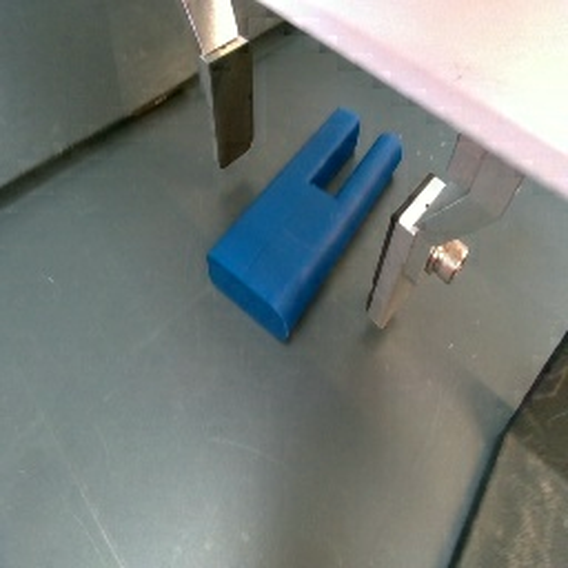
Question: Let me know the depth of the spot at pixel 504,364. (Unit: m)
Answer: around 0.130 m

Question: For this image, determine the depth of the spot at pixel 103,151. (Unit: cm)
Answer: around 18.6 cm

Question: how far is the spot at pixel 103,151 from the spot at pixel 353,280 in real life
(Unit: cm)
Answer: around 14.2 cm

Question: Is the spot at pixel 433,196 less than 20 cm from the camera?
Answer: yep

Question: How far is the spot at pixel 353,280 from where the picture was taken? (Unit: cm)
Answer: around 14.8 cm

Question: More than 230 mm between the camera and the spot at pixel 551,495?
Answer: nope

